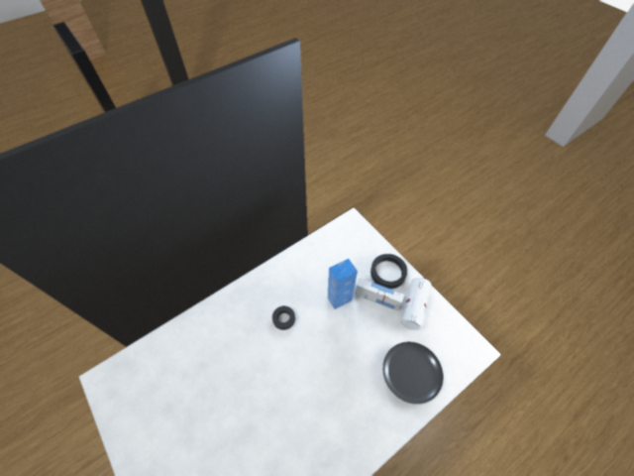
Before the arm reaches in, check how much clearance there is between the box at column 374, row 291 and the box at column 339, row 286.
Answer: around 16 mm
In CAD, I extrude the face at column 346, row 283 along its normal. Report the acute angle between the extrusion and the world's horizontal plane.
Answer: around 0°
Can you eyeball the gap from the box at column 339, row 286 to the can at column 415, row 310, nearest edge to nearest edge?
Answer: around 138 mm
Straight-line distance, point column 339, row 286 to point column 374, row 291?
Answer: around 131 mm
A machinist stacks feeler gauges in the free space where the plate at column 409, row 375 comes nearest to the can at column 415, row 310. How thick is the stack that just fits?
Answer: around 32 mm
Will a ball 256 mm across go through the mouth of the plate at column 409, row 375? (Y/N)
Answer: N
